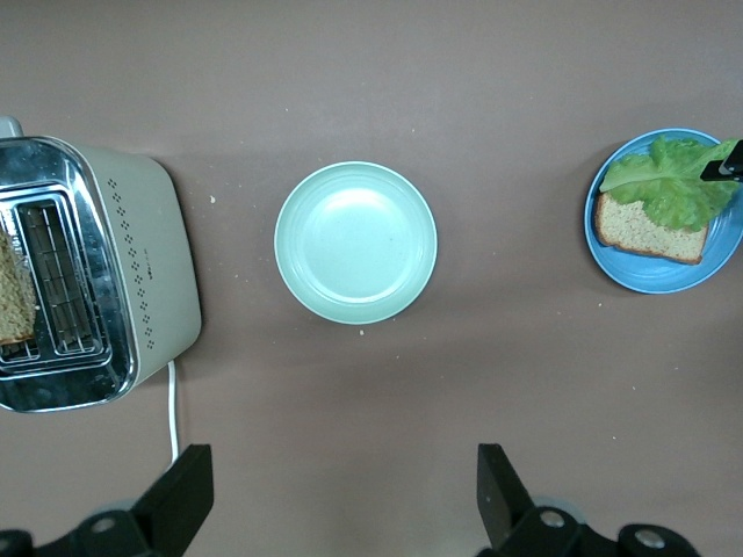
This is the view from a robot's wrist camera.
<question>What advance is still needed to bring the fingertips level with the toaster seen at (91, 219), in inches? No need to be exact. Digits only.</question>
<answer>9</answer>
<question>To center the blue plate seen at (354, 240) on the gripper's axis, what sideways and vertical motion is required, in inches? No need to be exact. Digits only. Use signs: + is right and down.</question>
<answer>[-1, -3]</answer>
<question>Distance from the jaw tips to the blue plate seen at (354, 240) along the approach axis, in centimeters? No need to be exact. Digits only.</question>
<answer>41</answer>
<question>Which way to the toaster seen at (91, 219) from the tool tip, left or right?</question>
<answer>left</answer>
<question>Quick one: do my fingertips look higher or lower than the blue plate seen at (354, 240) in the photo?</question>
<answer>lower</answer>
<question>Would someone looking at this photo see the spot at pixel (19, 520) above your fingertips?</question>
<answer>no</answer>
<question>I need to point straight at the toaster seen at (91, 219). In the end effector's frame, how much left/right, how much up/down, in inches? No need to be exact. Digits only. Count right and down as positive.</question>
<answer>[-9, -4]</answer>
